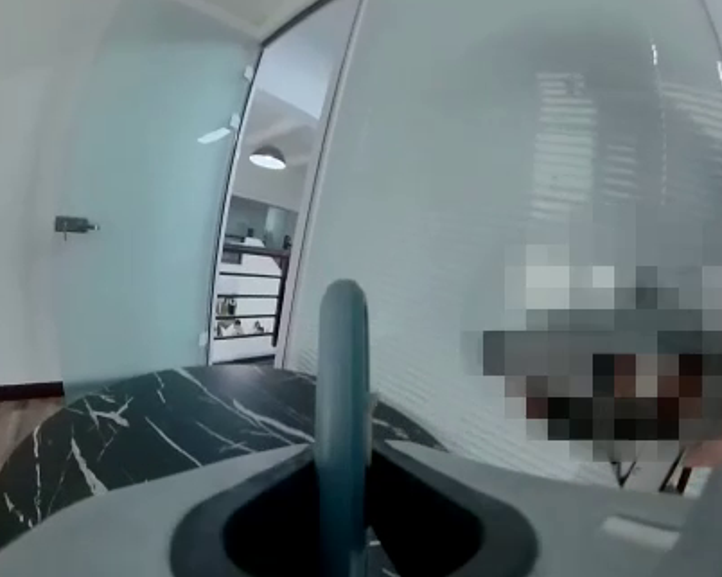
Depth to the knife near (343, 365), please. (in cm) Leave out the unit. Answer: 9.3
